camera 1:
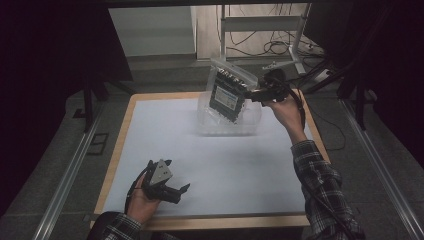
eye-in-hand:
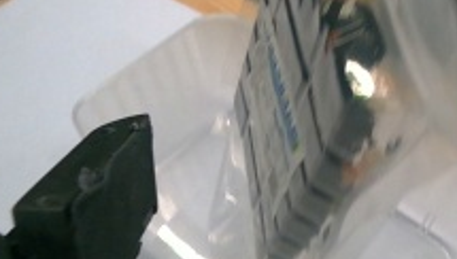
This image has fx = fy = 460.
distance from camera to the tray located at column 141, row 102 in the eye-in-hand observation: 32.1 centimetres
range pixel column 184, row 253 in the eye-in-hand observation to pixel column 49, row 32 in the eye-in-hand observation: 27.8 centimetres
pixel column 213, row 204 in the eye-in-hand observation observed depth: 33.5 centimetres
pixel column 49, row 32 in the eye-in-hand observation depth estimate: 47.3 centimetres
